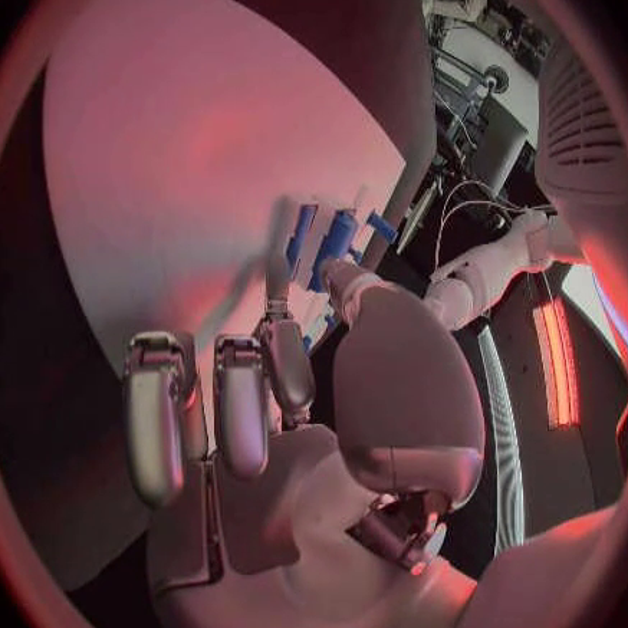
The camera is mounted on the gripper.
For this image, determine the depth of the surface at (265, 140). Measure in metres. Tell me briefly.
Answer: The distance between the lens and the surface at (265, 140) is 0.078 metres.
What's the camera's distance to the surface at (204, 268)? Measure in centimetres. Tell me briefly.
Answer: The surface at (204, 268) sits 9.1 centimetres from the camera.
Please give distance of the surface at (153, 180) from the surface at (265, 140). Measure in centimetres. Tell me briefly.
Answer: Measured in 3D, the distance from the surface at (153, 180) to the surface at (265, 140) is 5.4 centimetres.
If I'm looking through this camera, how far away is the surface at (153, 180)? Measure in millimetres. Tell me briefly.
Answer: Along the camera's viewing axis, the surface at (153, 180) is 49 millimetres out.
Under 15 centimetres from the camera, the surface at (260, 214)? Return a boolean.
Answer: true
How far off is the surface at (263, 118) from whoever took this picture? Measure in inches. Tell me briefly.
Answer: The surface at (263, 118) lies at roughly 2.8 inches from the camera.
